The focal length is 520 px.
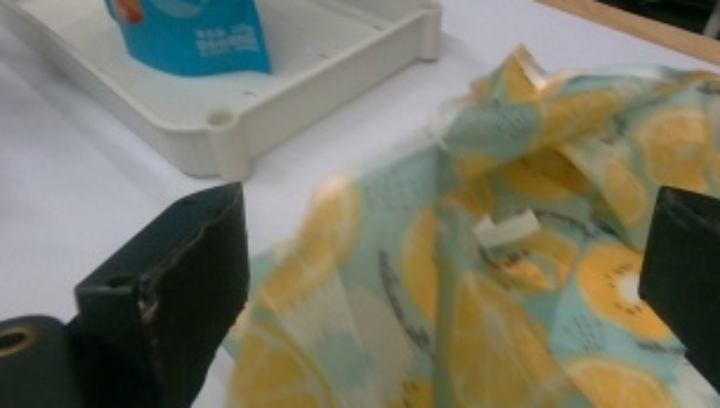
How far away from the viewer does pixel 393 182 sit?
16.0cm

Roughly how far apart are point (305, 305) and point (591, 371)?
0.390 feet

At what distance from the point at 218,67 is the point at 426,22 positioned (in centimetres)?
13.8

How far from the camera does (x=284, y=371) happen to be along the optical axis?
12.6 cm

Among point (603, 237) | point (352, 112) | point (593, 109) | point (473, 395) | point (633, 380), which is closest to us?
point (473, 395)

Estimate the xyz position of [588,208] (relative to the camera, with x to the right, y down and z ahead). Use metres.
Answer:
(0.107, 0.002, 0.233)

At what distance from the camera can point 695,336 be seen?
7.9cm

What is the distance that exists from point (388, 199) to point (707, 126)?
0.17 m

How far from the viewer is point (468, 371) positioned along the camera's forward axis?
0.14 metres

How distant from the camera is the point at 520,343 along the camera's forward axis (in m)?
0.13

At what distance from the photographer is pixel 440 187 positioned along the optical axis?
169mm

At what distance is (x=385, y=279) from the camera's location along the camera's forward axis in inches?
5.73

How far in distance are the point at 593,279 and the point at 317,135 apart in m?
0.17

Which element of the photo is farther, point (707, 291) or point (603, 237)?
point (603, 237)

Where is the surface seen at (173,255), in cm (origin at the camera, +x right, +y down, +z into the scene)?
(-2.5, 0.7, 7.1)

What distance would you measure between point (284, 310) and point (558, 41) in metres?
0.32

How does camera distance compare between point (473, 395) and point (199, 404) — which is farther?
point (199, 404)

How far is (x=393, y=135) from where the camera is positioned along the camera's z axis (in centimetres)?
29.6

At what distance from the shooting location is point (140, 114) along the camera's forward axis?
10.17 inches

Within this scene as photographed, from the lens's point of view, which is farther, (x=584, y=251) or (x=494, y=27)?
(x=494, y=27)

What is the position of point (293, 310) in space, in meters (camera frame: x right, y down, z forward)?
(-0.017, 0.028, 0.139)

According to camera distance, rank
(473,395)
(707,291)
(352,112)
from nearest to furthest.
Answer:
(707,291)
(473,395)
(352,112)

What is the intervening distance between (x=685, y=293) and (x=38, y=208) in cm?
28.2
